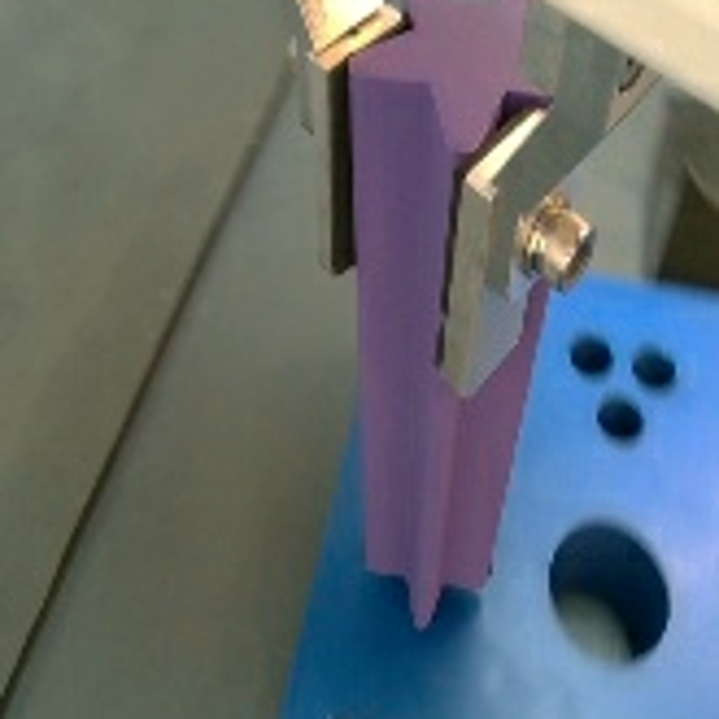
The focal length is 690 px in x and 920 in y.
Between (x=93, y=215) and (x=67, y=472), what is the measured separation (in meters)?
0.102

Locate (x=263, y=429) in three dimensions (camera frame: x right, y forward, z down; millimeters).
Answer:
(-49, 354, 27)

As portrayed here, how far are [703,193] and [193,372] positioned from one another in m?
0.263

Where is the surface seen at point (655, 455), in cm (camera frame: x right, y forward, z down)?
(12.0, 27.2, 2.9)

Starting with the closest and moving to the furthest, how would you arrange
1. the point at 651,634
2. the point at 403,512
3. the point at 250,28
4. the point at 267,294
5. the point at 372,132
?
1. the point at 372,132
2. the point at 403,512
3. the point at 651,634
4. the point at 267,294
5. the point at 250,28

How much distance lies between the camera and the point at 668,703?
0.225 metres

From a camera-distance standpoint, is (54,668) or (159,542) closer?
(54,668)

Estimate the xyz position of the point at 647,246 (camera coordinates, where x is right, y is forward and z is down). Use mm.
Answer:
(166, 394, -49)

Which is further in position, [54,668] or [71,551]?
[71,551]

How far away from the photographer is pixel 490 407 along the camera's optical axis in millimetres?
173

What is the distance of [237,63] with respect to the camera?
0.459 m

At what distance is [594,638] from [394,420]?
157 mm

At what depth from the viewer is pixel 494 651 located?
0.239 m

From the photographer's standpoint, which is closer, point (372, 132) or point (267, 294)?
point (372, 132)

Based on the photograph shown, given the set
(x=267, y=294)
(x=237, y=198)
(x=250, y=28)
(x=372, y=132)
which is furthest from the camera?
(x=250, y=28)

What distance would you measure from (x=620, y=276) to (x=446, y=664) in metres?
0.220

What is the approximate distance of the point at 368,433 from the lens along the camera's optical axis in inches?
7.52

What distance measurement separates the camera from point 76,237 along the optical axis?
35.0 cm

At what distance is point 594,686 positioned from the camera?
0.230 m

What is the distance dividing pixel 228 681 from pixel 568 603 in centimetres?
15.1

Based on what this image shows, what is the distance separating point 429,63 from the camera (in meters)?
0.133

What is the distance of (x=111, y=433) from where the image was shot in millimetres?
348

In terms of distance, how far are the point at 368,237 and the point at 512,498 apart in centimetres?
14.3
